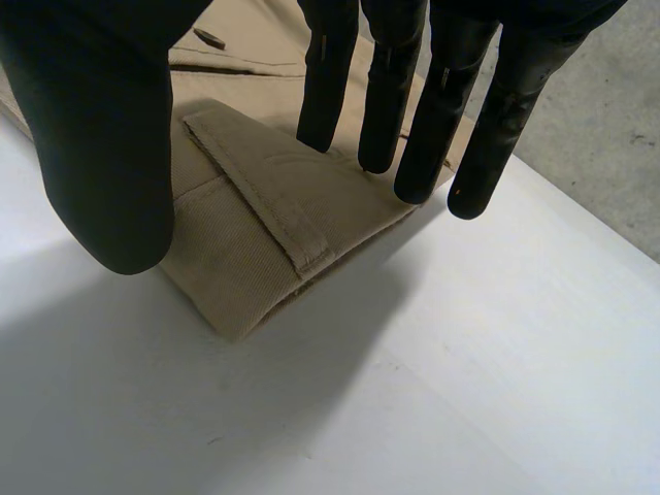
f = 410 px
Is it the spot at pixel (183, 423) or the spot at pixel (498, 424) that's farther from the camera?
Answer:
The spot at pixel (498, 424).
Figure out whether the spot at pixel (23, 452) or the spot at pixel (449, 305) is nearer the camera.
Answer:
The spot at pixel (23, 452).
So how far is the spot at pixel (183, 423) from the spot at pixel (498, 424) in millimeters?
Answer:
116 mm.
What's the distance from my viewpoint to the spot at pixel (631, 131) in millimeters?
Answer:
528 mm.
